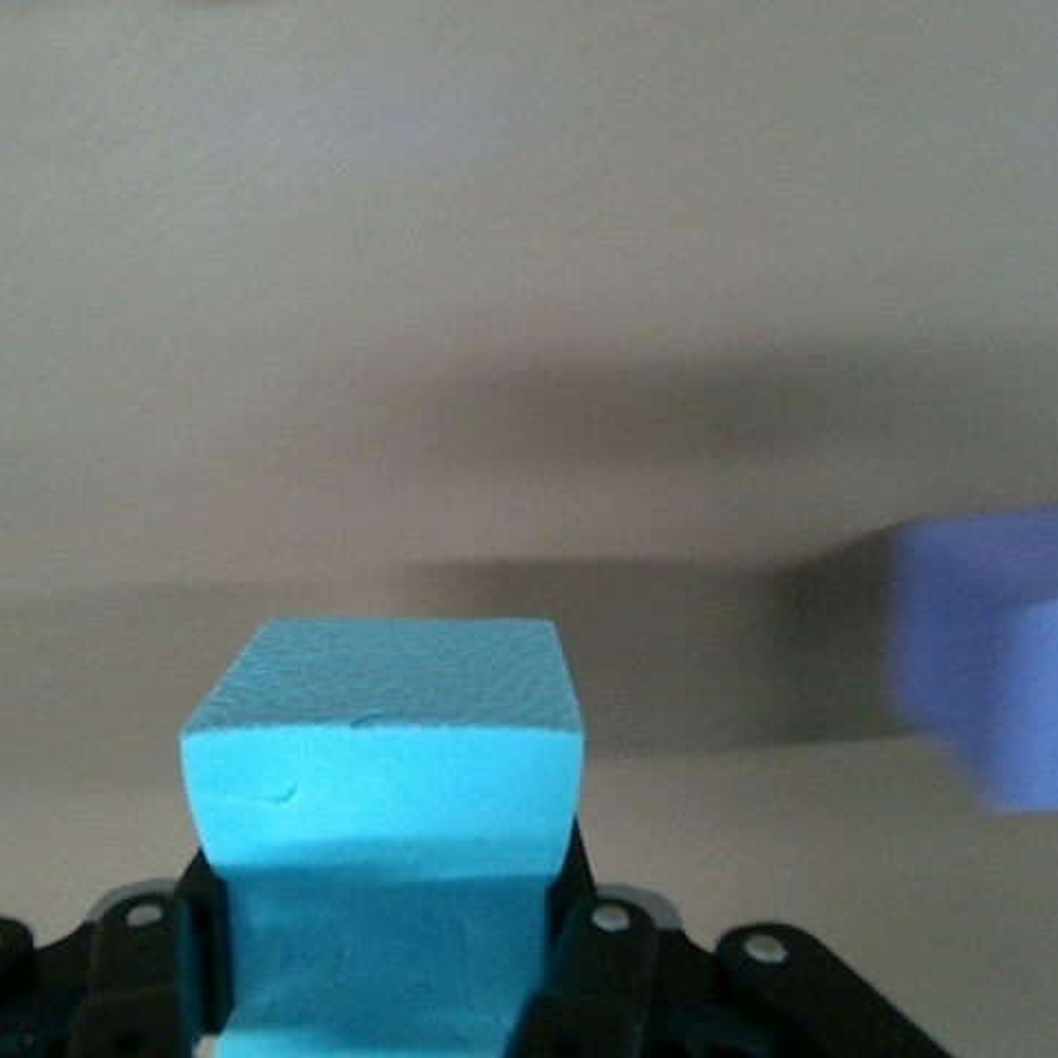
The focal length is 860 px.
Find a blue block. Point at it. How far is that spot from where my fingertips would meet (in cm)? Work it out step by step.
Where the fingertips would meet: pixel (405, 842), depth ≈ 16.4 cm
Blue block: pixel (1026, 611), depth ≈ 19.8 cm
Ahead = object depth − fingertip depth = 19.8 − 16.4 = 3.4 cm
Right of the fingertips ≈ 14.3 cm
Down from the fingertips ≈ -4.1 cm
Total distance = √(ahead² + right² + down²) = √(3.4² + 14.3² + (-4.1)²) = 15.3 cm
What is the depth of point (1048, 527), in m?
0.225
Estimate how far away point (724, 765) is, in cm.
27.3
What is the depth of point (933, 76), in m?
0.210
